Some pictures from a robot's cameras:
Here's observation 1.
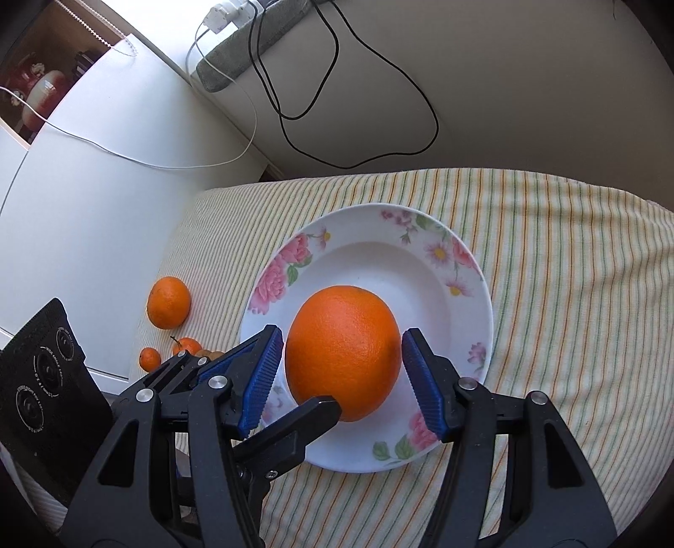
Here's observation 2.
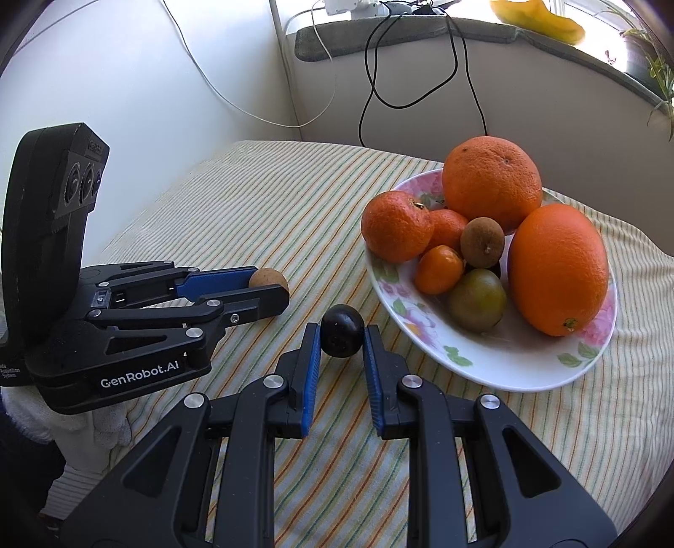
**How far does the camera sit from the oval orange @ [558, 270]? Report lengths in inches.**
About 3.4 inches.

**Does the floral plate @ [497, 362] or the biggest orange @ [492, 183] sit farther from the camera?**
The biggest orange.

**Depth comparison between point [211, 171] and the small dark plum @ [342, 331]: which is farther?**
Point [211, 171].

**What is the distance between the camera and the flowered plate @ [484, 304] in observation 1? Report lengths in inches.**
About 4.6 inches.

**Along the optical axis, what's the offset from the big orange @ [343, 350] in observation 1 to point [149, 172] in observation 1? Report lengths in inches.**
About 10.6 inches.

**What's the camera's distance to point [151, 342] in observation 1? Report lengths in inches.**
About 13.3 inches.

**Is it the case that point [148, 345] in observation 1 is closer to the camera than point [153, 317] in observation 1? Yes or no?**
No.

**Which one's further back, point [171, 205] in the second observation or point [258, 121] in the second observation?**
Point [258, 121] in the second observation.

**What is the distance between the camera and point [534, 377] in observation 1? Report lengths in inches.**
About 4.2 inches.

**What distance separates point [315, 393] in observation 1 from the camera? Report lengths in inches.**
About 4.1 inches.

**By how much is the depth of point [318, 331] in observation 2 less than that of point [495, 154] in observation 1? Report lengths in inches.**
8.8 inches.

